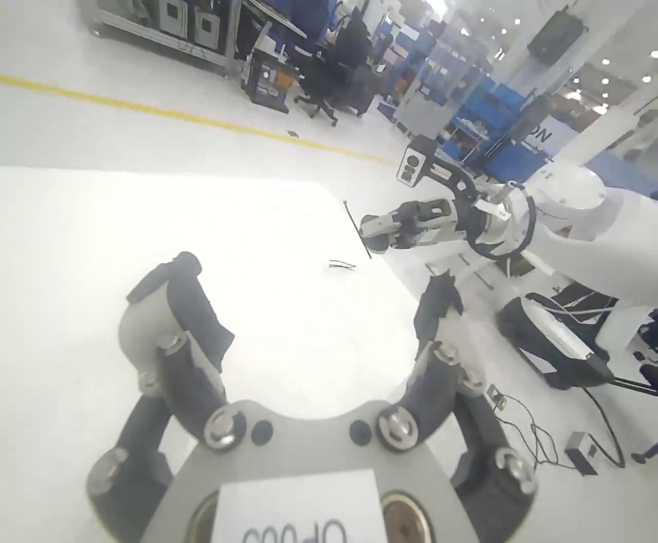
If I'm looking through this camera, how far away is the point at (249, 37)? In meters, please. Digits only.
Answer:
2.549
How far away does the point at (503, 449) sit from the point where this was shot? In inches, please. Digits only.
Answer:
2.5
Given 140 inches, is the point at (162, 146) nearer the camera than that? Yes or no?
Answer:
Yes.
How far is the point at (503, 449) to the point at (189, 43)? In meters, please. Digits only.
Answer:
3.594
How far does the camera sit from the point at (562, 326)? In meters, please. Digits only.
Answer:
1.637
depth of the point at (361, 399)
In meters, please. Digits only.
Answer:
0.370
